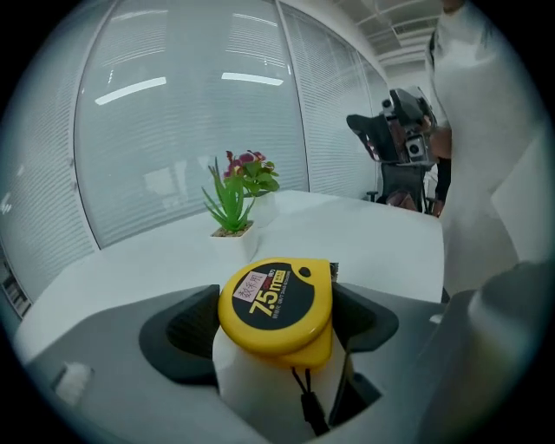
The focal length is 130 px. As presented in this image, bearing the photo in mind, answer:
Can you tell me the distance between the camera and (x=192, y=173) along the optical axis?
442 millimetres

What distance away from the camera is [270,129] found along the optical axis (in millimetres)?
551

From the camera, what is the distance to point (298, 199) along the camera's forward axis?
47.8 centimetres

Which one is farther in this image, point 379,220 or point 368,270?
point 379,220

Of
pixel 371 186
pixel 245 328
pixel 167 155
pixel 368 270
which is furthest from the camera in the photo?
pixel 371 186

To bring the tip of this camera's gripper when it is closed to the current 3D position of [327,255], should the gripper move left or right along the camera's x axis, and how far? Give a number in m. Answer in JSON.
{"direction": "right", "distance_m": 0.060}

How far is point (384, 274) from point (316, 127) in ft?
2.822

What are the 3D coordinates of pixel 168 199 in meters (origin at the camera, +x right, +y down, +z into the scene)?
(-0.421, -0.085, 0.415)

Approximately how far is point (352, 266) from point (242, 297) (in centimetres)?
13.1

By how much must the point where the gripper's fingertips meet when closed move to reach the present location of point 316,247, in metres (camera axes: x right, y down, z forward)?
(0.049, -0.013, 0.081)

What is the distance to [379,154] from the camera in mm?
186

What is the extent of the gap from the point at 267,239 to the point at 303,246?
66mm

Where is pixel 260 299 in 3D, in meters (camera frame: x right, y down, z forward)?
(-0.013, 0.057, 0.087)

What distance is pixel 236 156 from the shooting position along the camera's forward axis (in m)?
0.510

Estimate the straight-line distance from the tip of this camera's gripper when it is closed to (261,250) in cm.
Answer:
9.8

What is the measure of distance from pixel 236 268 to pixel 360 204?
362mm

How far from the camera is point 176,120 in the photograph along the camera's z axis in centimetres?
34.5

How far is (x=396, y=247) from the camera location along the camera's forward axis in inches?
6.11

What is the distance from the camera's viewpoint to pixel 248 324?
7.2 cm

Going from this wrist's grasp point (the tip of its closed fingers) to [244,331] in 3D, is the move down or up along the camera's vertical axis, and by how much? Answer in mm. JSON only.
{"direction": "down", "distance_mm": 19}

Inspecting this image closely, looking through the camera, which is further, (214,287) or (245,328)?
(214,287)

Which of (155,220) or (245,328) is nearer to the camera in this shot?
(245,328)

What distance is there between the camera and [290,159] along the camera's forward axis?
65.0cm

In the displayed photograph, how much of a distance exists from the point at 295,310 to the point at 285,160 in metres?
0.674

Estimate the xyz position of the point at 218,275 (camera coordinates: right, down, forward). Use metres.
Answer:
(-0.077, 0.071, 0.156)

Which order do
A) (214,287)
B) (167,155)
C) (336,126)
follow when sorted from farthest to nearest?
(336,126), (167,155), (214,287)

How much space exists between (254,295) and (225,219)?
0.342 feet
